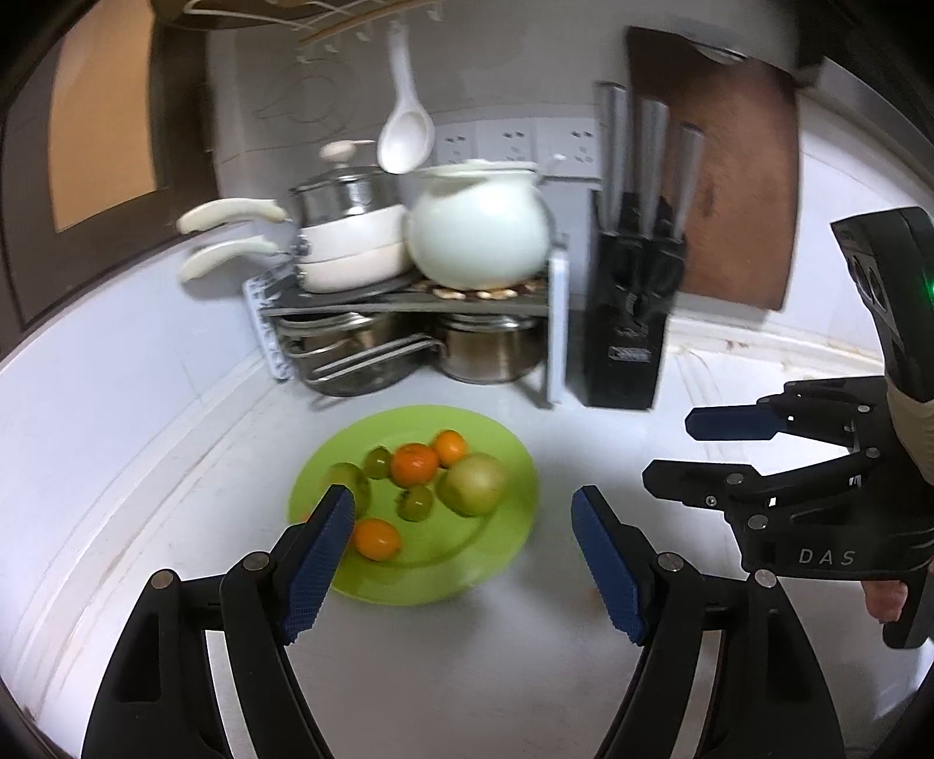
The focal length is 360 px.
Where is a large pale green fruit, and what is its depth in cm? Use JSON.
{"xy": [473, 483], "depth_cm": 26.4}
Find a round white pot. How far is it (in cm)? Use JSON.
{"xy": [479, 233], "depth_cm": 30.1}
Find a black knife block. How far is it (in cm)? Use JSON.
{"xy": [633, 315], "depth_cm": 32.7}
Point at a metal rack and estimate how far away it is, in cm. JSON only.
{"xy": [408, 300], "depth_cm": 36.3}
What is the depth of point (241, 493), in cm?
32.6
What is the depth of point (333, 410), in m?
0.436
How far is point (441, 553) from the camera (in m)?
0.258
